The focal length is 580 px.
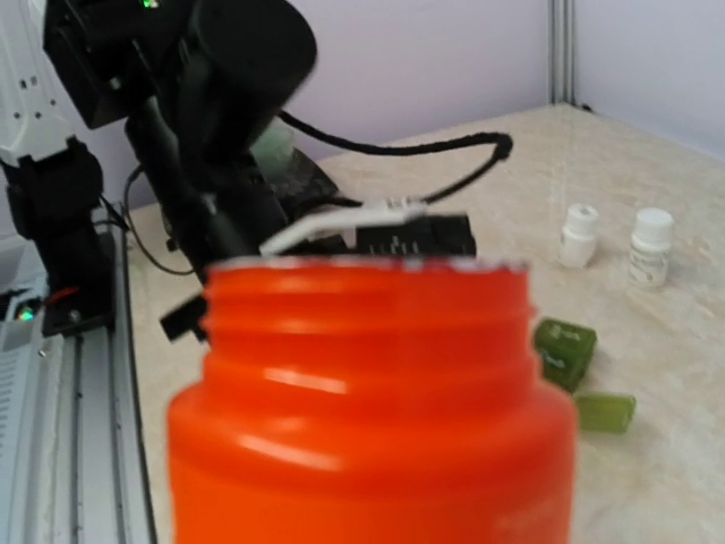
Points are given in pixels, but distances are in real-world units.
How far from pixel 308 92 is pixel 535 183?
0.348m

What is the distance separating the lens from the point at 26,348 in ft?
1.554

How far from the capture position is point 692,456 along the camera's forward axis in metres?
0.300

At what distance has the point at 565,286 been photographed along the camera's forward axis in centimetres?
46.5

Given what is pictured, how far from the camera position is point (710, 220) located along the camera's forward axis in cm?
52.8

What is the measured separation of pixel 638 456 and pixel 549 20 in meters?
0.800

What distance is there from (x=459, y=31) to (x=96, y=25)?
2.270 ft

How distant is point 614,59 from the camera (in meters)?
0.823

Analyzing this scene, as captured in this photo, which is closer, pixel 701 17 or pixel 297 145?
pixel 701 17

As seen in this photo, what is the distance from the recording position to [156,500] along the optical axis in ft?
1.065

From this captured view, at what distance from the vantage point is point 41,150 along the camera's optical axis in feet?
1.508

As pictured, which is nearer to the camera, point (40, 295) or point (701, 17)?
point (40, 295)

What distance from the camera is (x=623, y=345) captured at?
39.3 cm

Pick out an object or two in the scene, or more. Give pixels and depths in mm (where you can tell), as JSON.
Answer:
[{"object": "green containers", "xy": [564, 349], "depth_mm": 359}, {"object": "open orange bottle", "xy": [374, 419]}, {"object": "tabletop", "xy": [668, 477], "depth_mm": 292}]

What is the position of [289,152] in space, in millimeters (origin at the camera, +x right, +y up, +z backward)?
(-78, 139, -661)

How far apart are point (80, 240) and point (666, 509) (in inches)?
20.86

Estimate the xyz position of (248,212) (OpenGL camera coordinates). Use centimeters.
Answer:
(-5.2, 2.9, -27.7)

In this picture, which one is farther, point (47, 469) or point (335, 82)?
point (335, 82)
